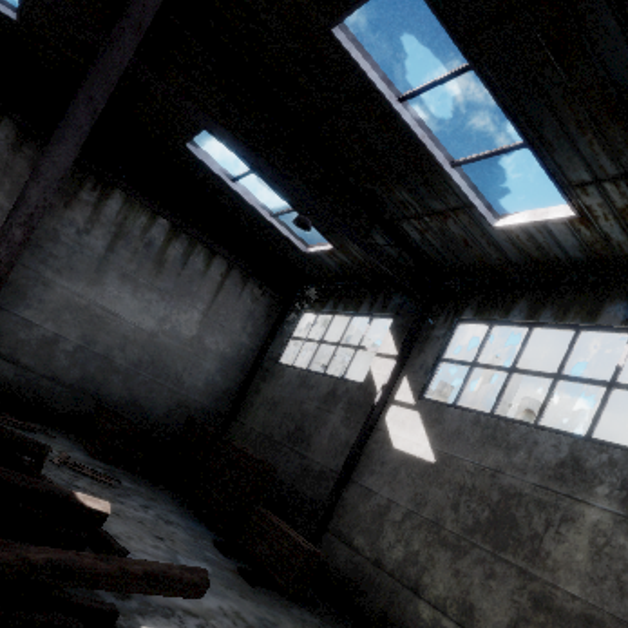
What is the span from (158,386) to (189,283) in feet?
11.6

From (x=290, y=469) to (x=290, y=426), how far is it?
1.58m

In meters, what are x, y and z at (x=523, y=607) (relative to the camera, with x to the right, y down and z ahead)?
(3.23, 4.50, 8.05)

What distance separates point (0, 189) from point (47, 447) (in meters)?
12.2

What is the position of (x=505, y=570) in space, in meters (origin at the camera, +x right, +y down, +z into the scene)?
(3.12, 4.18, 8.64)

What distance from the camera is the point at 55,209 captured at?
1810cm

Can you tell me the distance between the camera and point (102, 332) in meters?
18.6

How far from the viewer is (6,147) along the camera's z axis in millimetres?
17600

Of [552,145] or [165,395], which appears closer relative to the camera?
[552,145]

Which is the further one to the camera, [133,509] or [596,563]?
[133,509]

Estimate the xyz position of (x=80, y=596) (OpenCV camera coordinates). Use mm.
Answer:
(-2765, 3360, 6606)

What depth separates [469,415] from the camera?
11221mm

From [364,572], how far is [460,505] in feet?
8.74

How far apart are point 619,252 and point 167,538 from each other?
965 centimetres

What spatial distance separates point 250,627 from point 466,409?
5977 mm

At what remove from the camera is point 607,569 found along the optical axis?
291 inches

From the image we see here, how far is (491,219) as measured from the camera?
11.2 m

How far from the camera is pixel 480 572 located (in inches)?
354

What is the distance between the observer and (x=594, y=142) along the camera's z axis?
8.19 meters

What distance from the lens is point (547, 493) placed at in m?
8.84

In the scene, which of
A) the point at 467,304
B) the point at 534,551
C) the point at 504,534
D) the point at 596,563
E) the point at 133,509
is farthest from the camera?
the point at 467,304

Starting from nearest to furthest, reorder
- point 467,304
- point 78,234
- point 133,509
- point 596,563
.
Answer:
point 596,563
point 133,509
point 467,304
point 78,234
